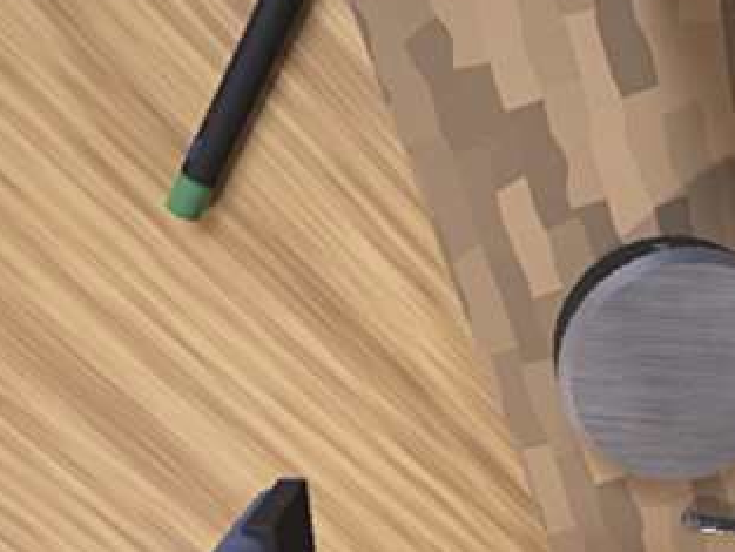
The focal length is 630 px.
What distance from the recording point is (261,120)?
0.239 metres

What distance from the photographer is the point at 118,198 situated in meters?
0.257

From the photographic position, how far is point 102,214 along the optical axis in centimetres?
26.0

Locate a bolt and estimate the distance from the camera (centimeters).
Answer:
[698, 522], 22.4 centimeters

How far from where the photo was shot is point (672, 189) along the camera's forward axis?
0.210 m

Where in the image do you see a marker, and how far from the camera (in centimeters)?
(275, 10), 21.8 centimeters

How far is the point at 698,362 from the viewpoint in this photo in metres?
0.186

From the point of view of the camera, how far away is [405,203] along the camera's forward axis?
9.20 inches

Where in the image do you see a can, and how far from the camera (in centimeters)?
(677, 358), 18.8 centimeters

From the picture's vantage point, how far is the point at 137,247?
0.853ft

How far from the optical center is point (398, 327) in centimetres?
24.4
